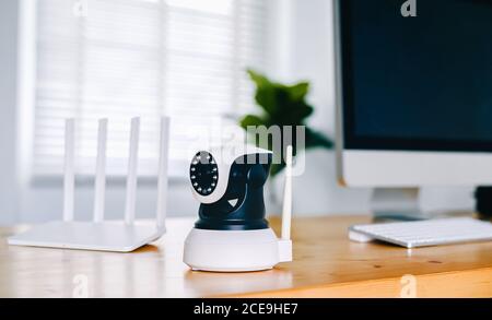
Could you work out the distance between the white wifi router at column 98, row 225 and the infrared led ring at column 203, row 173, in mm? No need to be exact. Number only.
284
Check the length of the infrared led ring. (in mm) No need to be exact. Number only.
43
Looking at the white wifi router, how wide is it, in mm? No need to be exact. Number only.
205
Looking at this picture, how long is the security camera at column 232, row 212, in mm? No need to be exact. Number only.
124
check: width of the black camera housing < 200 mm? Answer yes or no.
yes
